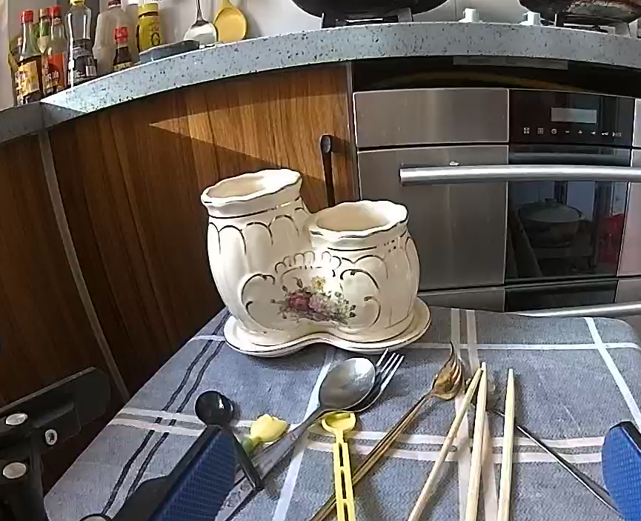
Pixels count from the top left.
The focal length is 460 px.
The depth of the spot at <154, 502> is 3 inches.
The distance from the camera to the spot at <393, 120> is 22 inches.
The distance from the camera to the spot at <228, 257> is 14 inches.
From the viewpoint of this photo, the spot at <182, 338> is 28 inches away.
